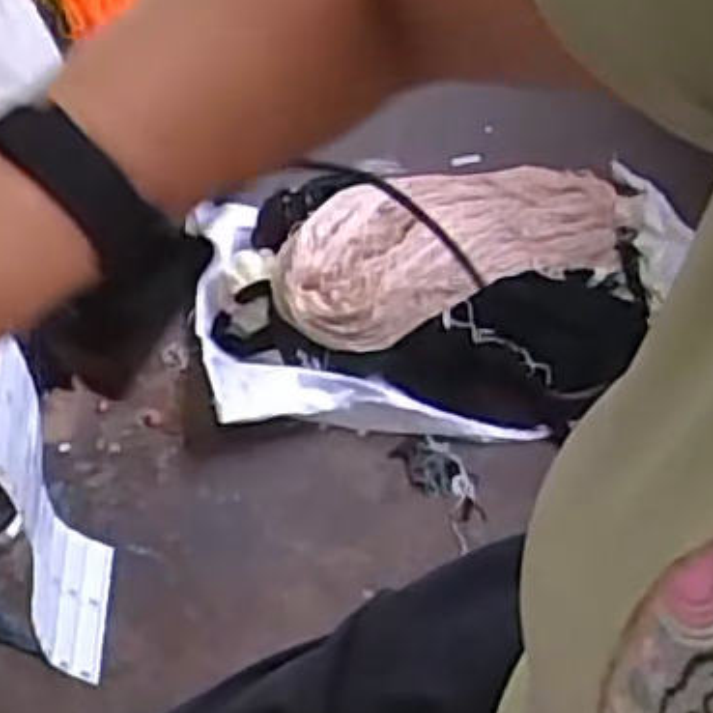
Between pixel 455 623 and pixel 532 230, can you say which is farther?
pixel 532 230

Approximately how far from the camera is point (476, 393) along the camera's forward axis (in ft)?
4.635

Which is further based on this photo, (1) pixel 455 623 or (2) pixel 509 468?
(2) pixel 509 468

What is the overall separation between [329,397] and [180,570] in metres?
0.278

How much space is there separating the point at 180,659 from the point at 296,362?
40.7 centimetres

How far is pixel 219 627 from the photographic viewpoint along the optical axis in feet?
4.002

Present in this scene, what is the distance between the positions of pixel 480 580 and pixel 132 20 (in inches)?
14.41

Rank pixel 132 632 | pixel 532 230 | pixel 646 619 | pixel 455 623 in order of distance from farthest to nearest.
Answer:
pixel 532 230 → pixel 132 632 → pixel 455 623 → pixel 646 619

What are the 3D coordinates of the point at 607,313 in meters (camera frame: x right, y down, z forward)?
(0.333, -0.056, 1.475)

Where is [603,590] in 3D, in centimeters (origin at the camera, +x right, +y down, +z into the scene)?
(6.5, 6.2, 29.5)

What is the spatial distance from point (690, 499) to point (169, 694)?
987mm

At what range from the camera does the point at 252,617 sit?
1.233 meters

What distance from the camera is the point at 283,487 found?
1.340 m

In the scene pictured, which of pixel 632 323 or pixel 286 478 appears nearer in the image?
pixel 286 478

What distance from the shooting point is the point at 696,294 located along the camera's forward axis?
0.283m

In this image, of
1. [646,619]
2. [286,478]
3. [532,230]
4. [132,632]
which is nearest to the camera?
[646,619]

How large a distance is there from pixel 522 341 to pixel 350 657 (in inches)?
34.49

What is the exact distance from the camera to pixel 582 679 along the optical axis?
30.0 cm

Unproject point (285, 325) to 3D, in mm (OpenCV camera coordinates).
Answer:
(-93, -40, 1441)

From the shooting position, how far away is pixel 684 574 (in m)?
0.265

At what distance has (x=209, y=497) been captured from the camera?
1.327 metres

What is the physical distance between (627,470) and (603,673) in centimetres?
5.3

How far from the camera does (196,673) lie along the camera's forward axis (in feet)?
3.880
